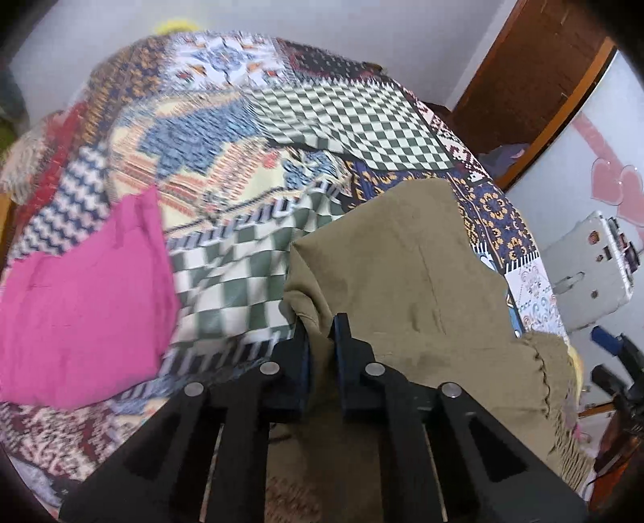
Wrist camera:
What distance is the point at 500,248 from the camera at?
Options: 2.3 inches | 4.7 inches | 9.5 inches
9.5 inches
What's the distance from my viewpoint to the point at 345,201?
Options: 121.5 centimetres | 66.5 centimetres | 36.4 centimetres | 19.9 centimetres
19.9 centimetres
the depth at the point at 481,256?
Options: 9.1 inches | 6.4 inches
9.1 inches
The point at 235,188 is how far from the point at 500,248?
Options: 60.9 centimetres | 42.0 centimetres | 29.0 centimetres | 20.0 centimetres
29.0 centimetres
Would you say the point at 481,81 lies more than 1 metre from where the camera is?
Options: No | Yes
Yes
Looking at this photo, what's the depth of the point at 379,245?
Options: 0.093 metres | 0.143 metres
0.143 metres
